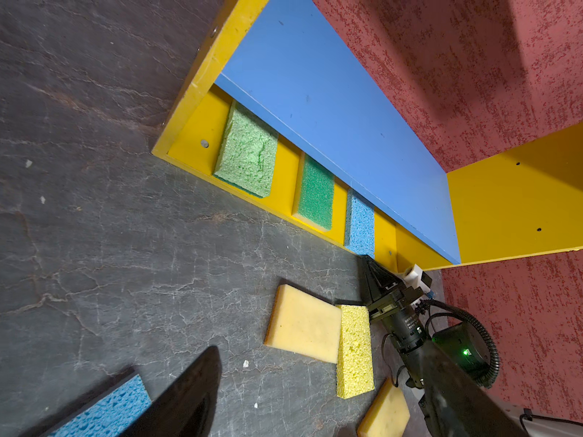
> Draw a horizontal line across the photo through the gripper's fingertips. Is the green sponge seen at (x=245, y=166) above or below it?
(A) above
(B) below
(A) above
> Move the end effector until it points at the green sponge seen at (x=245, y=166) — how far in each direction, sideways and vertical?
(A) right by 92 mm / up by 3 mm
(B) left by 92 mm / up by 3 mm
(B) left by 92 mm / up by 3 mm
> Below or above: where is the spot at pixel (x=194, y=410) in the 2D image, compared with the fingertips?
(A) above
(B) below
(B) below
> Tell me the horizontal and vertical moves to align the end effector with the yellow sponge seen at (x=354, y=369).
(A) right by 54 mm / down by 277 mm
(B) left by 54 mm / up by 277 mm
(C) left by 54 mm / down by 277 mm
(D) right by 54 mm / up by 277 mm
(A) right by 54 mm / down by 277 mm
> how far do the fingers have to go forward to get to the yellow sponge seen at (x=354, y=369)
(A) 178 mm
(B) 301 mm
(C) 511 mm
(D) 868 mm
(A) 178 mm
